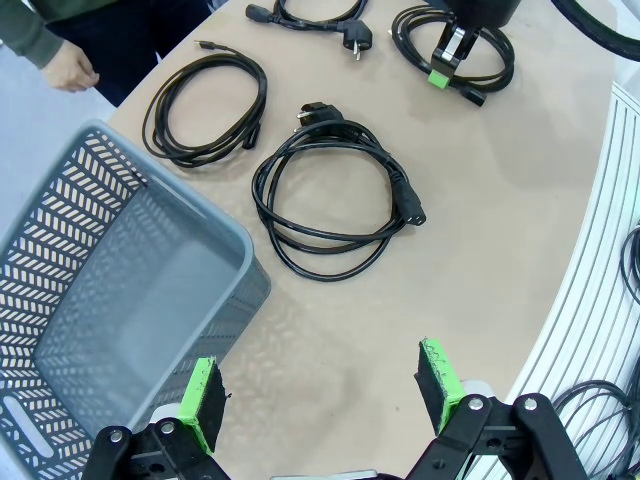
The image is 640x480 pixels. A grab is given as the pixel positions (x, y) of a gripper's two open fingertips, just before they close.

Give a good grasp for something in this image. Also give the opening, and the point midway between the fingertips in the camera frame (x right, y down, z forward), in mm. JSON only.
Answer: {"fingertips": [[340, 172], [388, 131]], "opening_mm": 74, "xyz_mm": [41, -115, 373]}

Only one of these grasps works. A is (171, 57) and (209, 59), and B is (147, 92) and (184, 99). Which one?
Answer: B

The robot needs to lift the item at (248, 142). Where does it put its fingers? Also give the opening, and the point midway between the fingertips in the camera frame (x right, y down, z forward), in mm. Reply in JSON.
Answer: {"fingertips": [[138, 147], [173, 126]], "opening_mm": 52, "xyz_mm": [-210, -150, 392]}

